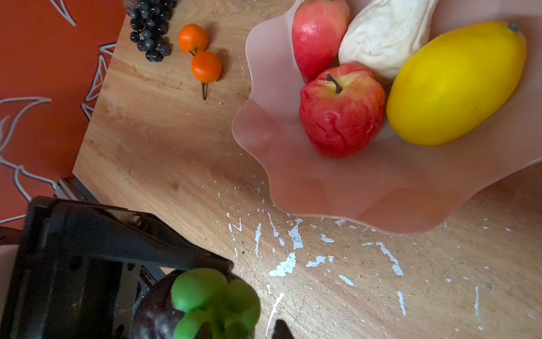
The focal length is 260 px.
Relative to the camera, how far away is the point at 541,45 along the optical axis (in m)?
0.192

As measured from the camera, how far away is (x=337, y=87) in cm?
22.7

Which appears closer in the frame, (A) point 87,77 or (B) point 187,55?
(B) point 187,55

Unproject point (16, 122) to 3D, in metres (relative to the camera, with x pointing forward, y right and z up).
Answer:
(0.501, -0.543, 0.094)

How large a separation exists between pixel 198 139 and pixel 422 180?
0.953 ft

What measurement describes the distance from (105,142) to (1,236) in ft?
1.420

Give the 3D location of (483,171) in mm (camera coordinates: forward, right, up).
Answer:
(190, 139, -2)

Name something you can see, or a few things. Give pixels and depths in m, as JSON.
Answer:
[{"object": "pink bowl", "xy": [362, 206], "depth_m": 0.222}]

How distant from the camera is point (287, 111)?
299 mm

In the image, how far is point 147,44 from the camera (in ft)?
1.473

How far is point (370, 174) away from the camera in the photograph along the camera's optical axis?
0.811ft

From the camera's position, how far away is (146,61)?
0.495 m

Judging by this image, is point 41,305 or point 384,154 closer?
point 41,305

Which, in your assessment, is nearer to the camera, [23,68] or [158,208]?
[158,208]

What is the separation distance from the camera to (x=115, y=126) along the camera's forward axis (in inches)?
20.04

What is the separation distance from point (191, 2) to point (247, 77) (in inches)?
8.26

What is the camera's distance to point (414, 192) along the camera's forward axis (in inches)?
8.43

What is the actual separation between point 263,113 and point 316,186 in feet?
0.313
